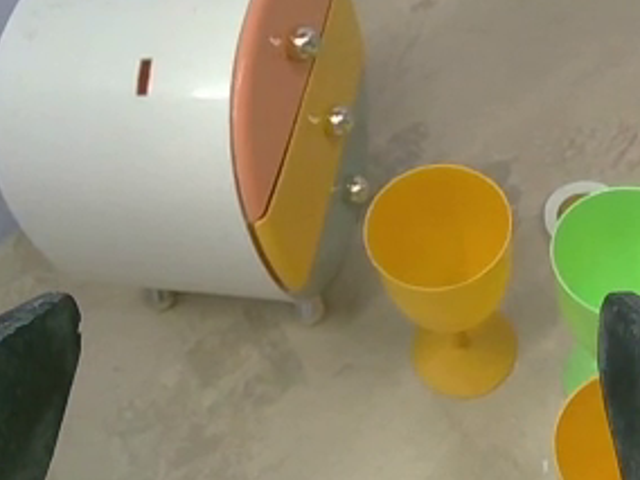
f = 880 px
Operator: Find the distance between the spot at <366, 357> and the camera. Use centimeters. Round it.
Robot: 64 centimeters
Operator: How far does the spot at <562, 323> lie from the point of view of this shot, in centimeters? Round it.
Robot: 62 centimeters
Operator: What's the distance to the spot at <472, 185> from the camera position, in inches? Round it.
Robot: 20 inches
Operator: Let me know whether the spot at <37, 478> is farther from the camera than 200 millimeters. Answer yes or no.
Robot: no
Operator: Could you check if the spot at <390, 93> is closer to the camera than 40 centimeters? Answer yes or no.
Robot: no
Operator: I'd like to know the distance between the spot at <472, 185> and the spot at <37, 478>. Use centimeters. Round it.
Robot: 40 centimeters
